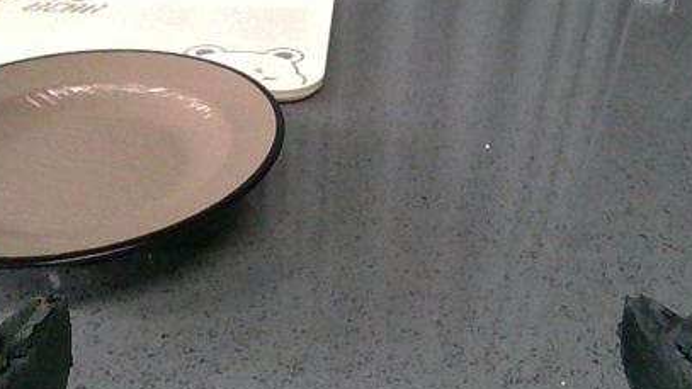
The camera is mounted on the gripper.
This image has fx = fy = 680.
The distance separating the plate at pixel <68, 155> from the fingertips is 323 mm.
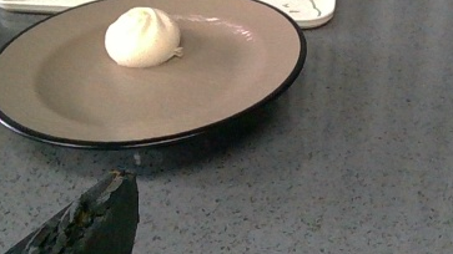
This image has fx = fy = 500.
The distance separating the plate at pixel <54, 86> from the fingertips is 309 mm.
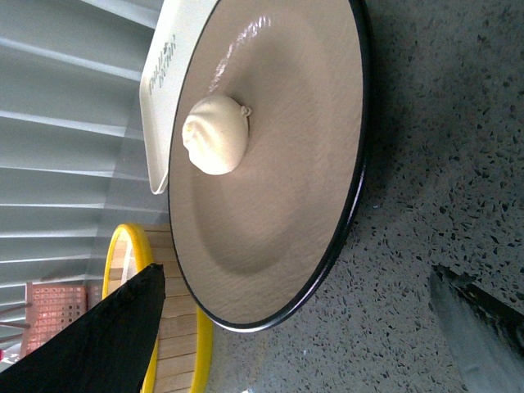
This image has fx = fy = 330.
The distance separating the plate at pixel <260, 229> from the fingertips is 116 mm.
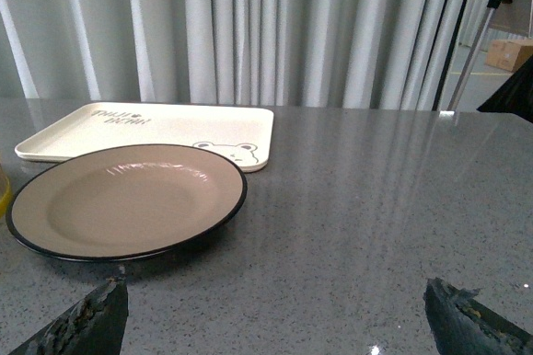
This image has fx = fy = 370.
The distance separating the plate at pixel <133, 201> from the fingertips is 319 mm.
